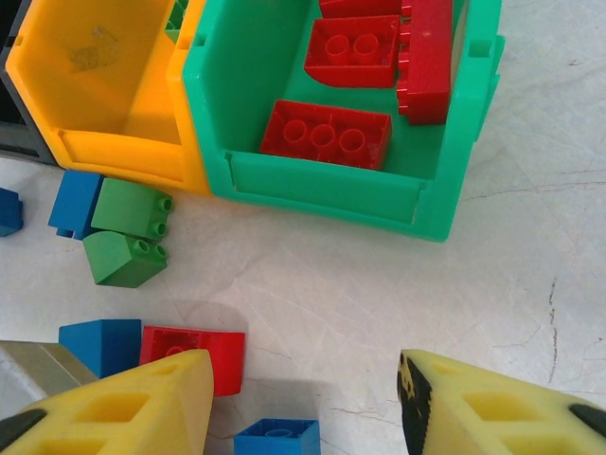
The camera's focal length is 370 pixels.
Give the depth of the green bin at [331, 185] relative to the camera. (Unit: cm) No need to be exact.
17 cm
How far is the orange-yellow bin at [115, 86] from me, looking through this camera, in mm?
257 mm
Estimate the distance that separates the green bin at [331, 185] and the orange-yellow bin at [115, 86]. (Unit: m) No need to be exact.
0.19 m
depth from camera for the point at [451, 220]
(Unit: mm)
153 mm
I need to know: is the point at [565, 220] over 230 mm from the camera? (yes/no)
no
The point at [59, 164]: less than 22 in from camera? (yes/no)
yes
